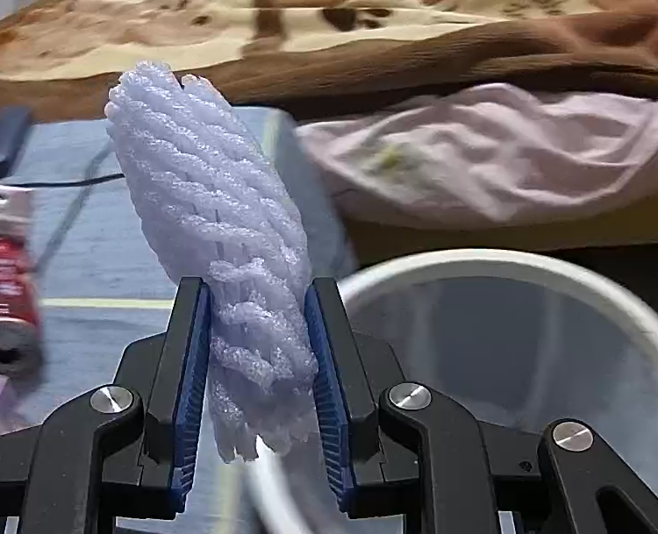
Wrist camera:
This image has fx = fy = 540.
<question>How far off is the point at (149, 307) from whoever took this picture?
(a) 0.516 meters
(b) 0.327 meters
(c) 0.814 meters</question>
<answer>(b) 0.327 meters</answer>
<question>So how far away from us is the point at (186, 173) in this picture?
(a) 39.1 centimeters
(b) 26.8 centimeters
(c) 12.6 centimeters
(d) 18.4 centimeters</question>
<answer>(c) 12.6 centimeters</answer>
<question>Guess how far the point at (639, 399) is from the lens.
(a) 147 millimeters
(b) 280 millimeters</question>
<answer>(b) 280 millimeters</answer>
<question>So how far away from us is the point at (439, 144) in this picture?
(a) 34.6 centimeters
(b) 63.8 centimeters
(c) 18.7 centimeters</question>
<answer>(b) 63.8 centimeters</answer>
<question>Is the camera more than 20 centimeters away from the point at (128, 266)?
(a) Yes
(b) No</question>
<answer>(a) Yes</answer>
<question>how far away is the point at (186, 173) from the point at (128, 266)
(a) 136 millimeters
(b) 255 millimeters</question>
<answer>(b) 255 millimeters</answer>
